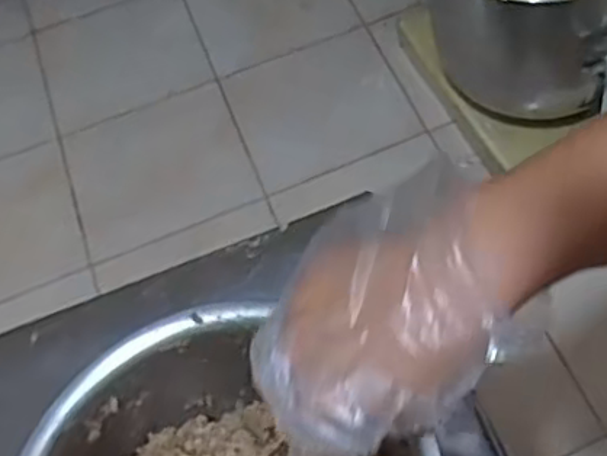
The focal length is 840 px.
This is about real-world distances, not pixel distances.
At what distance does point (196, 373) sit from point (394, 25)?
1.27m

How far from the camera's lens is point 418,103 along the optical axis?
152.7 centimetres

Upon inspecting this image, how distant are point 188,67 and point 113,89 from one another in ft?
0.52

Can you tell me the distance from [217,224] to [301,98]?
336mm

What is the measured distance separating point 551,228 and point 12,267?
126.8 cm

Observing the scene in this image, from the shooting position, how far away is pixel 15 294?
1430 mm

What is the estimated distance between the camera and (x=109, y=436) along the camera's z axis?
0.45 m

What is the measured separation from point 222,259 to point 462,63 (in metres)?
0.74

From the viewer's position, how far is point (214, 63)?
164.8cm

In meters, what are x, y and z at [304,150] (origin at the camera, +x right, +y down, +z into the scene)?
(0.004, -0.144, 1.569)

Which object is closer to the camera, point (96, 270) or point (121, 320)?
point (121, 320)

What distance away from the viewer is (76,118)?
1.71 metres

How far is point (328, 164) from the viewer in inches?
61.32

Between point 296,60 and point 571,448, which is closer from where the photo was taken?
point 571,448

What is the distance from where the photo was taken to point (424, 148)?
1.47 metres

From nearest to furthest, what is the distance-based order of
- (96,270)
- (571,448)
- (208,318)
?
(208,318)
(571,448)
(96,270)

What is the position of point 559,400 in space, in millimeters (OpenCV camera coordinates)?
(346, 233, 1111)

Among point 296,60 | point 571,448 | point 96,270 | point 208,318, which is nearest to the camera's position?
point 208,318

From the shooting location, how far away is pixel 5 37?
175.5 cm

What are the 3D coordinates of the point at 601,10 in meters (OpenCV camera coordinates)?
(0.399, -0.293, 1.081)

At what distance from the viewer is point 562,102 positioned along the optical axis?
123.8 centimetres

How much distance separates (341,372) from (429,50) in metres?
1.30

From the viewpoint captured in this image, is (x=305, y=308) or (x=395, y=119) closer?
(x=305, y=308)
